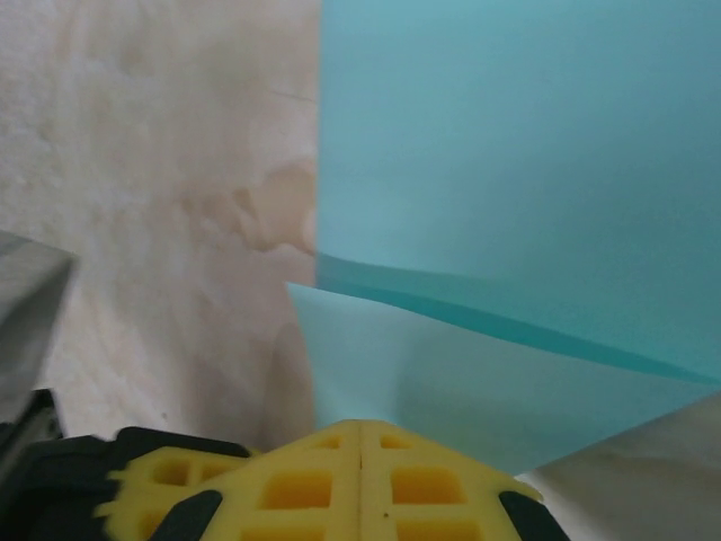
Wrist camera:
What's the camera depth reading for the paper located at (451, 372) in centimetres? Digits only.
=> 10.2
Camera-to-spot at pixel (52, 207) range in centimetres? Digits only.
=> 27.0
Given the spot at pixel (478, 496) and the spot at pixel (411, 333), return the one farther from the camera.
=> spot at pixel (411, 333)
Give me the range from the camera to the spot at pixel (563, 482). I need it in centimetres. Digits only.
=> 8.9
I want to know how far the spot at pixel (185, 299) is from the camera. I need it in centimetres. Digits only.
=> 17.8
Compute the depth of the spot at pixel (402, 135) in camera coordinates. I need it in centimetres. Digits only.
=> 10.4
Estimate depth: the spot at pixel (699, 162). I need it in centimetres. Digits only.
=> 7.0
